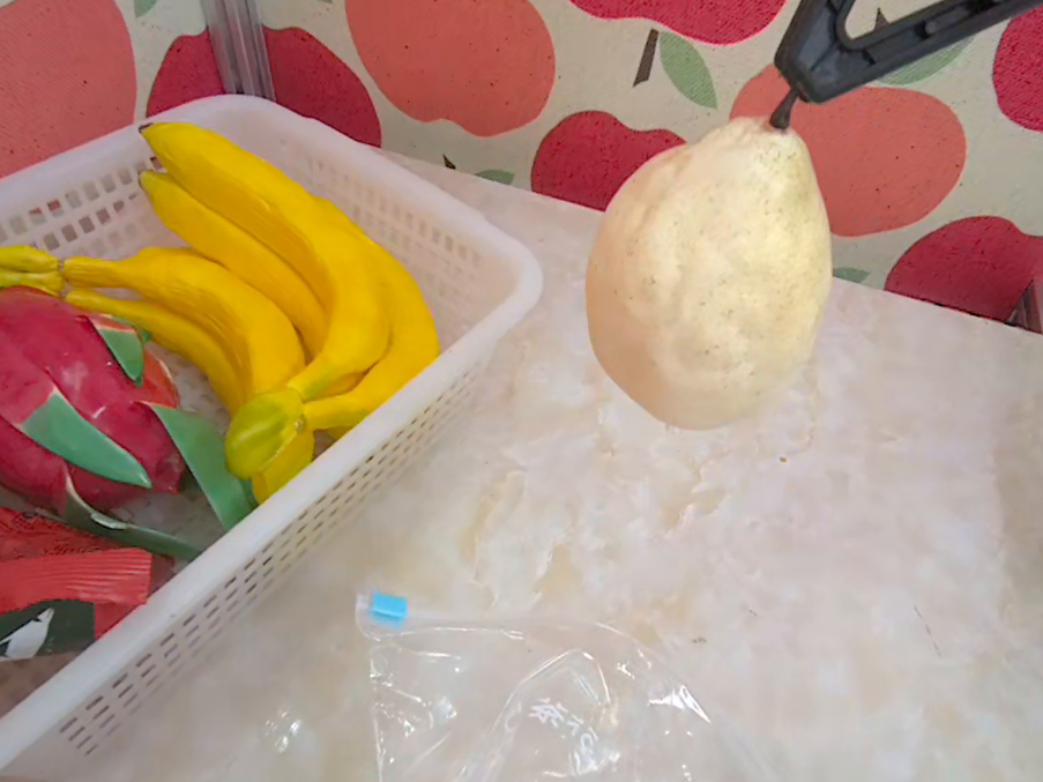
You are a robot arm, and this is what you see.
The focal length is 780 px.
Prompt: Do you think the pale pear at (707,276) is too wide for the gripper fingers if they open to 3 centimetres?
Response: Yep.

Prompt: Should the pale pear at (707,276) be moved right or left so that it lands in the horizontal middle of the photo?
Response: Left.

